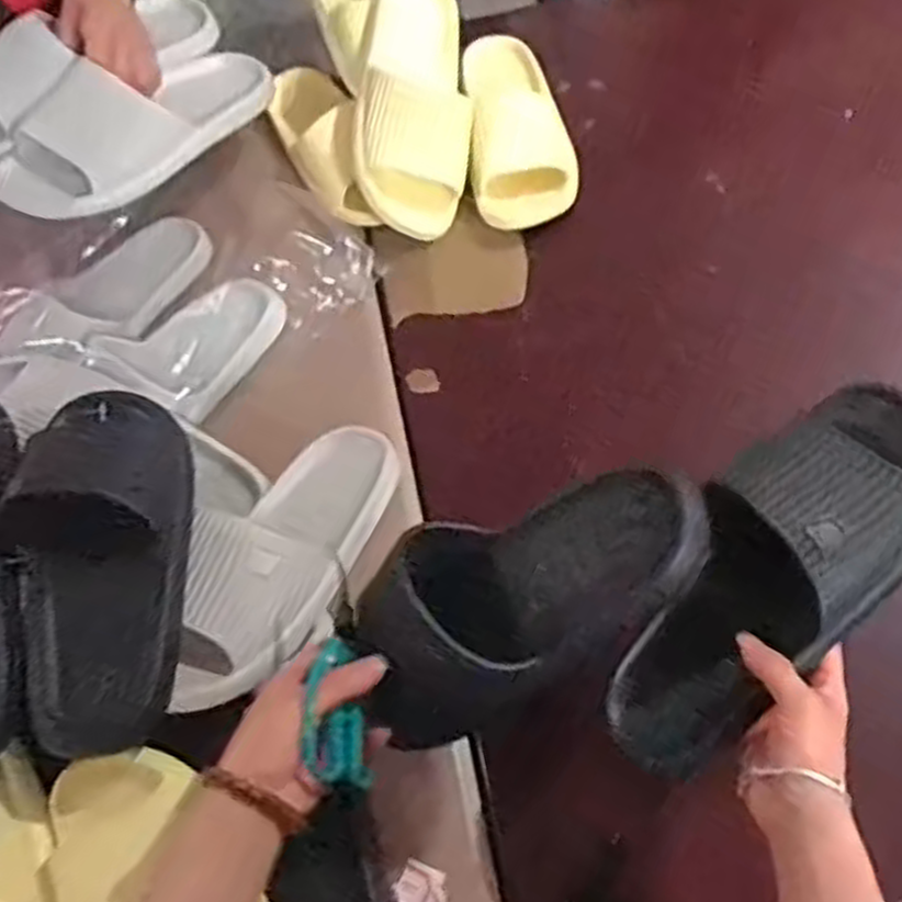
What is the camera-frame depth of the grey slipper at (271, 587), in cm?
66.7
